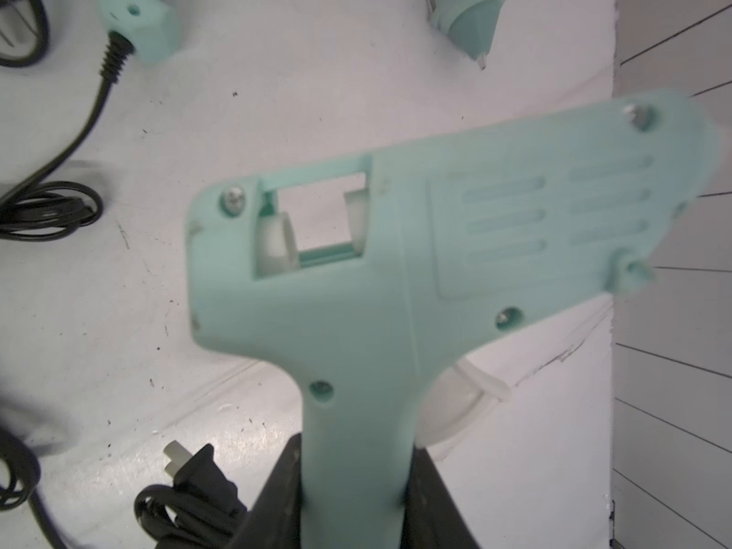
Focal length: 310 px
Prompt: Tell me the distance from the viewpoint to the mint glue gun at (425, 228).
Response: Approx. 58 millimetres

Prompt: Depth estimate for the surface at (175, 158), please.
Response: Approx. 178 millimetres

Prompt: I need to know: is the surface at (368, 170) over 24 millimetres from the camera? Reply YES or NO.
Response: YES

Prompt: Which object has the greater depth, the surface at (268, 257) or the surface at (123, 88)?
Response: The surface at (123, 88)

Prompt: Is the surface at (364, 236) in front of the surface at (282, 133), as seen from the camera? Reply YES or NO.
Response: YES

Prompt: distance from the surface at (282, 133) to the mint glue gun at (425, 228)?
Response: Approx. 170 millimetres

